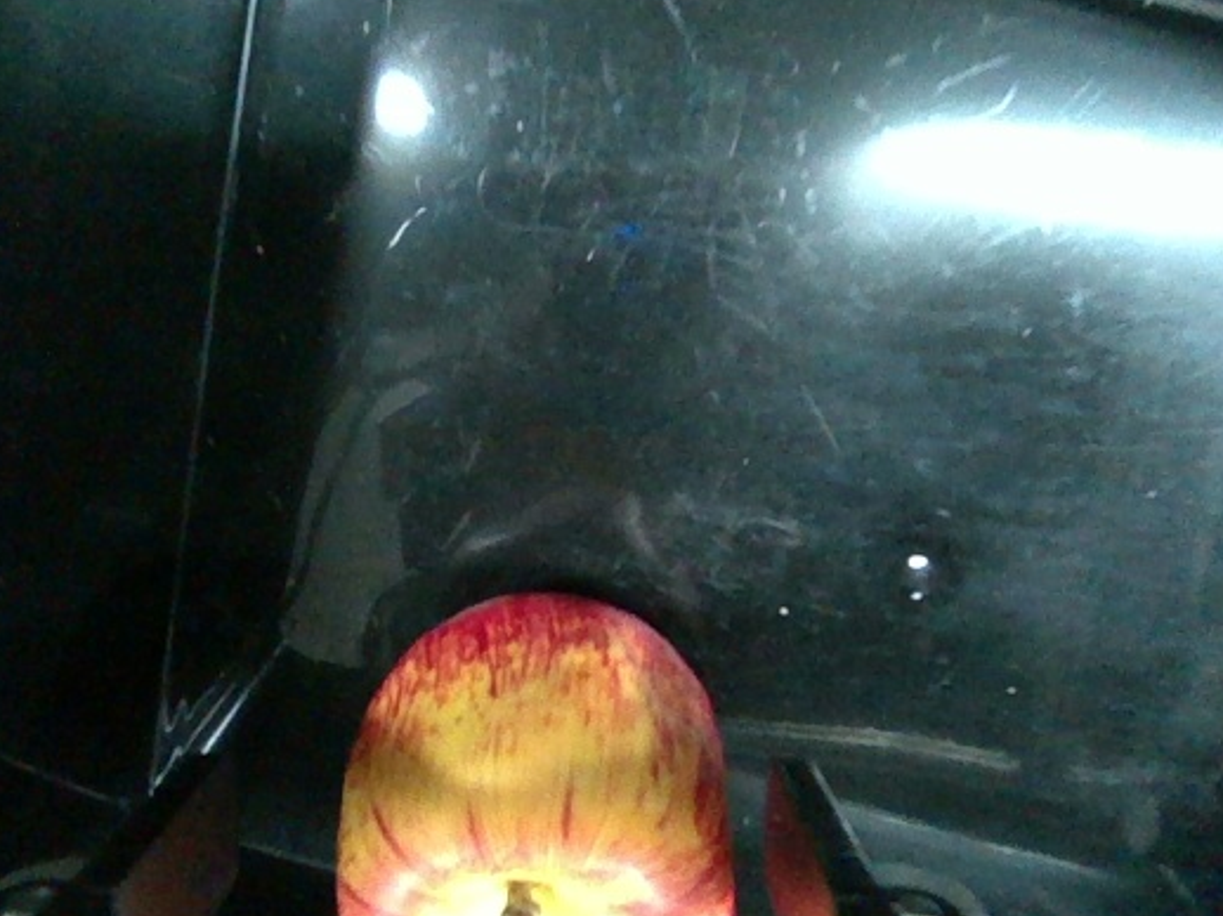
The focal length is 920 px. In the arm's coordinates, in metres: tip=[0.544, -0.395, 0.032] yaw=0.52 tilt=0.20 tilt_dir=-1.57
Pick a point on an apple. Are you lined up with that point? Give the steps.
Apple: at (532, 810)
Where the gripper would land: (500, 809)
Gap right in the image ≈ 0.010 m
Gap up in the image ≈ 0.020 m
Image right, in the arm's axes = (cos(yaw), sin(yaw)) = (cos(0.52), sin(0.52)) = (0.868, 0.497)
Image up, in the arm's axes = (-sin(yaw), cos(yaw)) = (-0.497, 0.868)
Move = gap right · image right + gap up · image up = 0.010 · (0.868, 0.497) + 0.020 · (-0.497, 0.868) = (-0.001, 0.022) m
Target = tip + move = (0.544, -0.395) + (-0.001, 0.022) = (0.543, -0.373) m
Distance to move = √((-0.001)² + 0.022²) = 0.022 m
Lined up (within 0.02 m)? 0.022 ≥ 0.02, so no
